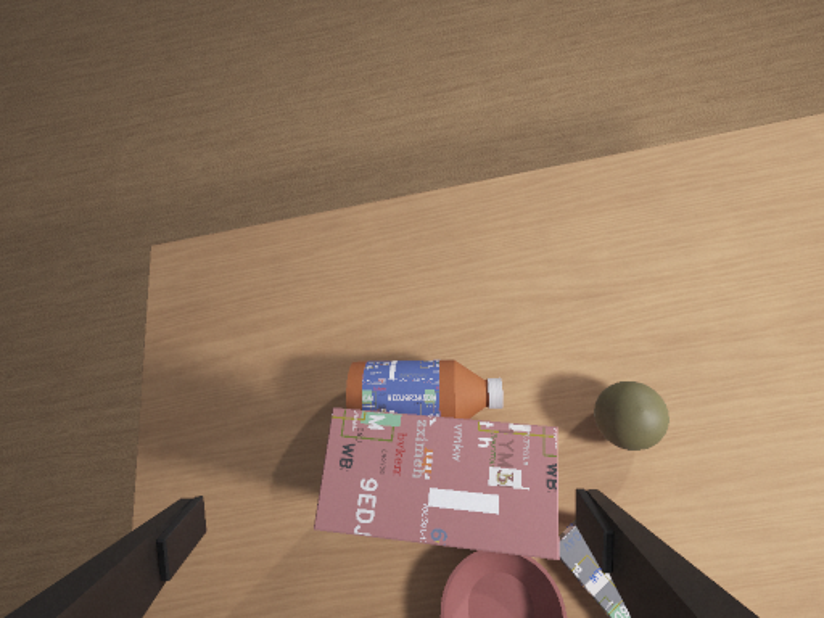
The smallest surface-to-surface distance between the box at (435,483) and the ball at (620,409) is 7.9 cm.
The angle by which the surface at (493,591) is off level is 0°.
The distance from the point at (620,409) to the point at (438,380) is 16.4 cm.
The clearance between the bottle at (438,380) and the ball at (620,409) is 8.7 cm.
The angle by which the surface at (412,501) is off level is 0°.
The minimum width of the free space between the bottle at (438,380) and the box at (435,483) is 1.0 cm.
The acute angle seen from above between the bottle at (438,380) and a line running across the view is 0°.
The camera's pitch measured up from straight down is 22°.
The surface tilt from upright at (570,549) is 89°.
